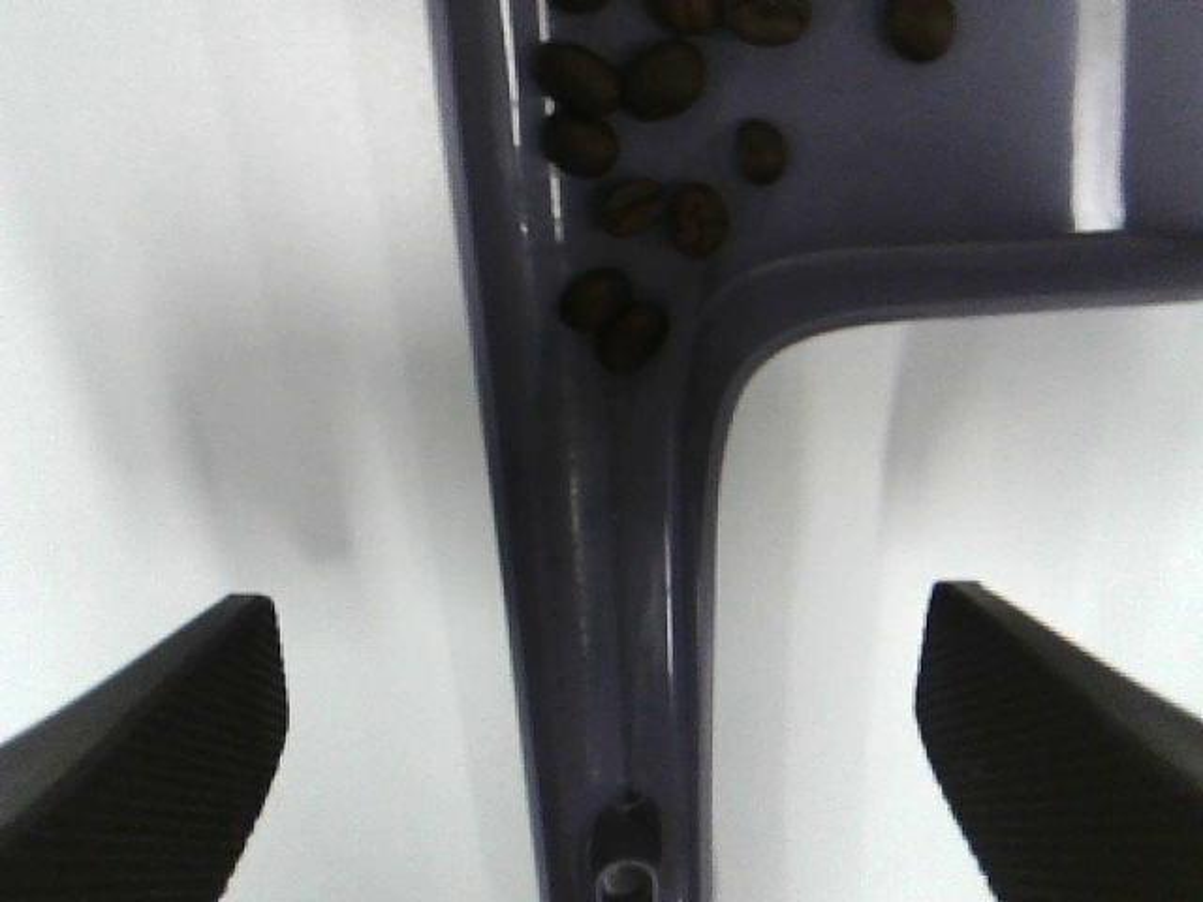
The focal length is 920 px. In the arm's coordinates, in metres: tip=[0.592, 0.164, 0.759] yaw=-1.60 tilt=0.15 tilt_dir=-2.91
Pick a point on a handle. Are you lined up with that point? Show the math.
Handle: pixel (602, 622)
Where the gripper would land: (585, 484)
Gap right in the image ~ 0.003 m
Gap up in the image ~ -0.028 m
Image right, in the arm's axes = (cos(yaw), sin(yaw)) = (cos(-1.60), sin(-1.60)) = (-0.029, -1.000)
Image up, in the arm's axes = (-sin(yaw), cos(yaw)) = (1.000, -0.029)
Move = gap right * image right + gap up * image up = 0.003 * (-0.029, -1.000) + (-0.028) * (1.000, -0.029) = (-0.028, -0.002) m
New position = tip + move = (0.592, 0.164) + (-0.028, -0.002) = (0.564, 0.162) m
Length of the move = sqrt((-0.028)**2 + (-0.002)**2) = 0.028 m
Lined up (within 0.02 m)? 0.028 >= 0.02, so no
